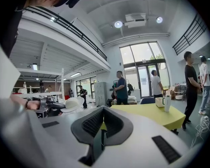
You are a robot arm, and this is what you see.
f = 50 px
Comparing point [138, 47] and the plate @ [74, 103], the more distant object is point [138, 47].
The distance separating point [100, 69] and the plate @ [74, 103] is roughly 4.0 metres.
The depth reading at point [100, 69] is 4.0 metres.
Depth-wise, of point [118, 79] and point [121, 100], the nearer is point [121, 100].
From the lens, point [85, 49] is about 1.6 metres away.
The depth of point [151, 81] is 2.8 metres.
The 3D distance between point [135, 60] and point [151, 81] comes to 1.9 metres.
